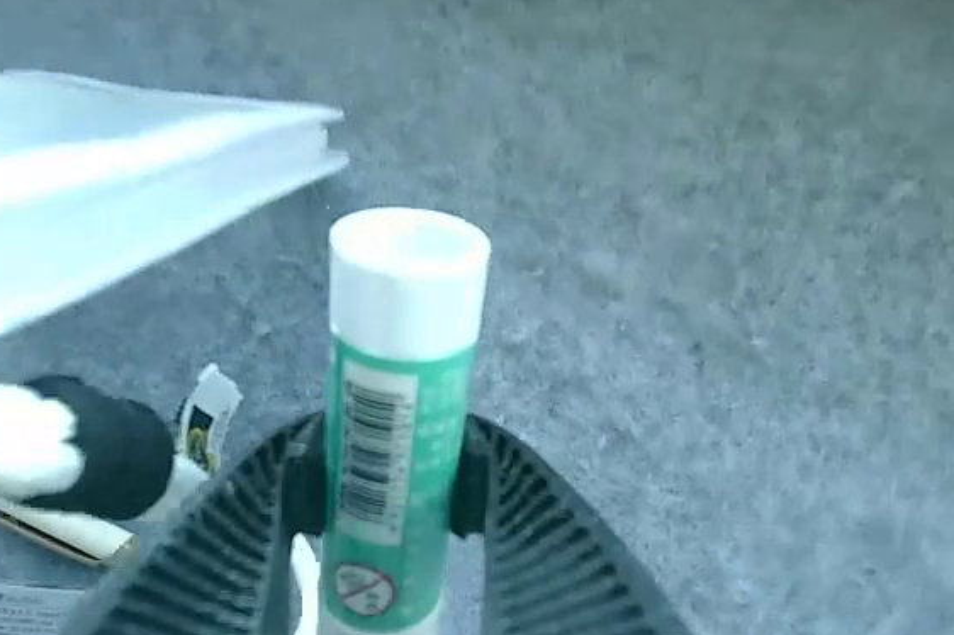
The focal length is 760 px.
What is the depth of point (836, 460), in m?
0.239
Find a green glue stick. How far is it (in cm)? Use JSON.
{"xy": [408, 265], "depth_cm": 9.6}
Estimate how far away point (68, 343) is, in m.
0.264
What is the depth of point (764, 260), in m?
0.261
